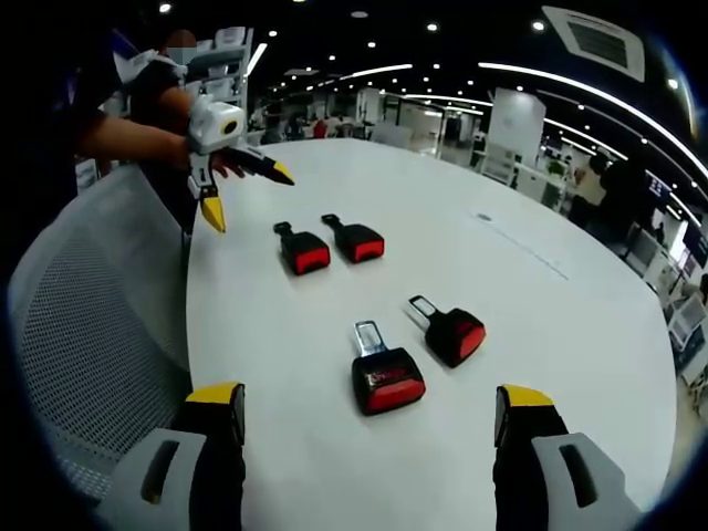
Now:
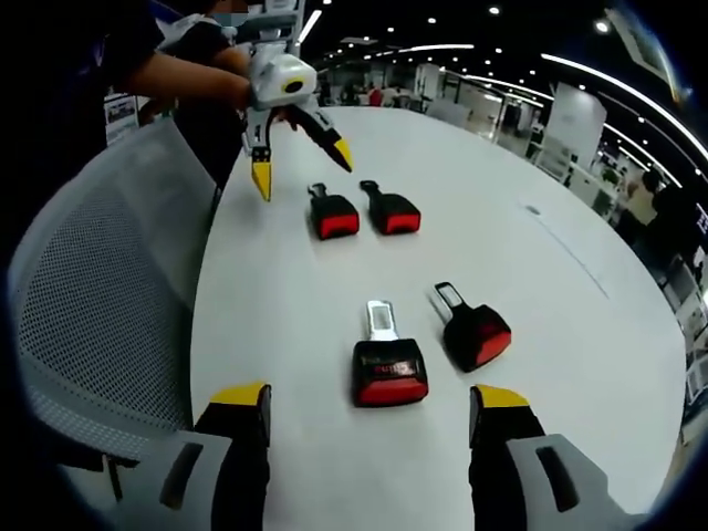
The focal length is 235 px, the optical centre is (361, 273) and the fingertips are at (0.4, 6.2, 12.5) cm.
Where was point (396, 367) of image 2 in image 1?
[395, 373]
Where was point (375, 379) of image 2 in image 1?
[378, 387]
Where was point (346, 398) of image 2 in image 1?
[353, 409]
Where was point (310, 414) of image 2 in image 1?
[323, 429]
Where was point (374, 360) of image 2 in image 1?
[374, 370]
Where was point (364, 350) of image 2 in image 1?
[362, 364]
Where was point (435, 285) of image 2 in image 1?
[409, 300]
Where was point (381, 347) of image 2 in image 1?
[376, 360]
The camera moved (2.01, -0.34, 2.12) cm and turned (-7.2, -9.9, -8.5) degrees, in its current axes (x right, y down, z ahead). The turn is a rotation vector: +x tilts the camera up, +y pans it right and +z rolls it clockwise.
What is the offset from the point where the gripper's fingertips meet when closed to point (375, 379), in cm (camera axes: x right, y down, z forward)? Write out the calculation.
In image 1: (378, 387)
Lens distortion: small
With the camera's turn undone = (378, 387) rotated by (7.2, 9.9, 8.5) degrees = (403, 359)
Disparity in x = 403 - 375 = 28 px
Pixels from centre = 403 - 361 = 42 px
Depth = (focal length · move right - pixels from centre · move ahead) / disparity = (235 · 2.01 - 42 · 2.12) / 28 = (472.35 - 89.04) / 28 = 383.31 / 28 = 13.7 cm
Right of the camera ≈ 0.9 cm
Down from the camera ≈ 6.7 cm
From the fingertips = (right, down, depth) - fingertips = (0.9, 6.7, 13.7) - (0.4, 6.2, 12.5) = (0.5, 0.5, 1.2) cm
Between the fingers? maybe
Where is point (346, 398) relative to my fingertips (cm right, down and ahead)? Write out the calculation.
In image 1: (353, 409)
Lens distortion: too large to triangulate
Estimated depth ≈ 15.5 cm
Right of the camera ≈ -1.1 cm
Down from the camera ≈ 9.2 cm
From the fingertips = (right, down, depth) - fingertips = (-1.1, 9.2, 15.5) - (0.4, 6.2, 12.5) = (-1.5, 3.0, 3.0) cm
Between the fingers? no
